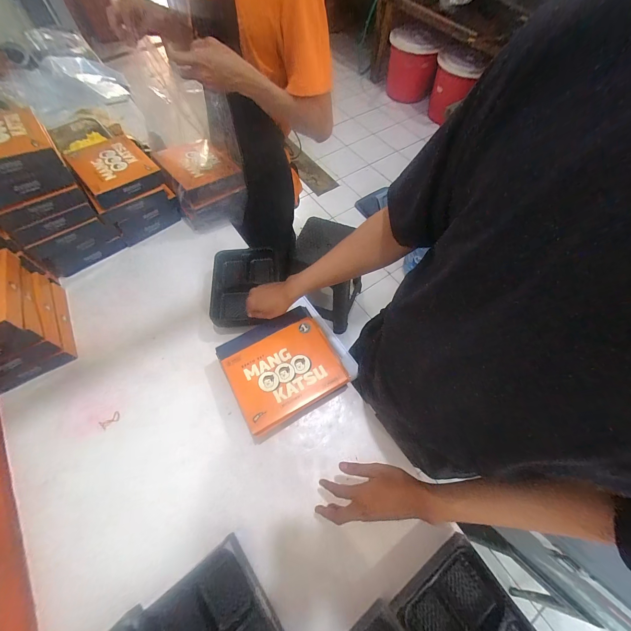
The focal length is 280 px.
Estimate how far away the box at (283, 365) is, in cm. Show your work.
Edges: (242, 414), (349, 356)
Physical size ≈ 27.4 cm
Size in pixels = √((349 - 242)² + (414 - 356)²) = 122 px
Depth = focal length × physical size / size in pixels = 280 × 27.4 / 122 = 62.9 cm
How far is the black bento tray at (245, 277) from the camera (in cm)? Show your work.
Edges: (242, 249), (242, 327)
Physical size ≈ 21.0 cm
Size in pixels = 327 - 249 = 78 px
Depth = focal length × physical size / size in pixels = 280 × 21.0 / 78 = 75.4 cm
